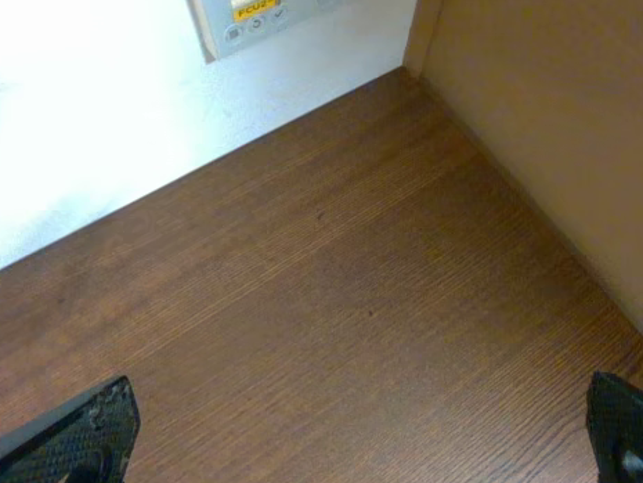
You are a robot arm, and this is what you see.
[request] what is distance of point (176, 320) to the camera
I need it in centimeters. Round it. Tell me briefly.
[reply] About 42 cm from the camera.
[request] Tell me the distance from the camera to point (166, 451). I need it in centimeters. Round it. Tell me briefly.
[reply] Roughly 38 cm from the viewpoint.
[request] Tell me the distance from the viewpoint to point (401, 17). I need it in centimeters. Round it. Answer in a sentence.
[reply] It's about 46 cm away.
[request] How much farther away does point (270, 179) sit than point (426, 359)? I need it in centimeters. Round it. Tell me briefly.
[reply] 7 cm more distance.
[request] Point (85, 194) is how far from the camera? I need it in centimeters. Round it. Tell me briefly.
[reply] Somewhere near 42 cm.
[request] How far does point (270, 179) sit from point (401, 17)? I need it in centimeters. Round it. Tell me briefly.
[reply] Estimated: 22 cm.
